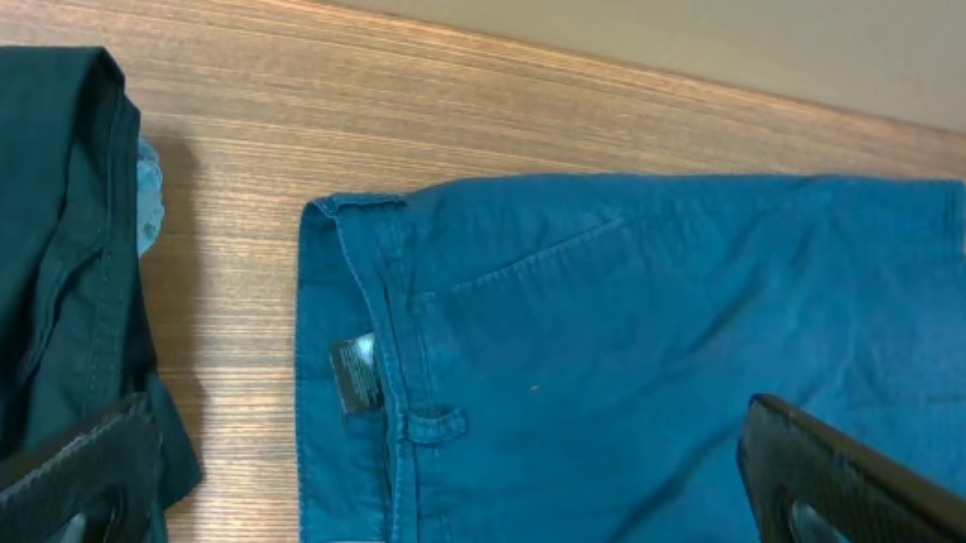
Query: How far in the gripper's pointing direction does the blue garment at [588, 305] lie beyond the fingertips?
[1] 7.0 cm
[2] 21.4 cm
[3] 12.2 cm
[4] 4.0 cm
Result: [2]
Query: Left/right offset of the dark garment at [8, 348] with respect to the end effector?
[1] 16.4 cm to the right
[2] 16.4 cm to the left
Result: [2]
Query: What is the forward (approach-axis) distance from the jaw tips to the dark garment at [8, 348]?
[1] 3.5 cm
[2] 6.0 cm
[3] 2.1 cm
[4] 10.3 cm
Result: [4]
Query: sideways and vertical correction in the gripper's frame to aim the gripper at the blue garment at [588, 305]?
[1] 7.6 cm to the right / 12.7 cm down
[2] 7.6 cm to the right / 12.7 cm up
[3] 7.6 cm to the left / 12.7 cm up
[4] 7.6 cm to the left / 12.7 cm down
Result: [1]
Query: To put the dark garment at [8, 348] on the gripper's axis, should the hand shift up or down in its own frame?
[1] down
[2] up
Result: [1]
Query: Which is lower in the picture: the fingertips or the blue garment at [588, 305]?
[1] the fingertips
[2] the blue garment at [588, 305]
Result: [1]
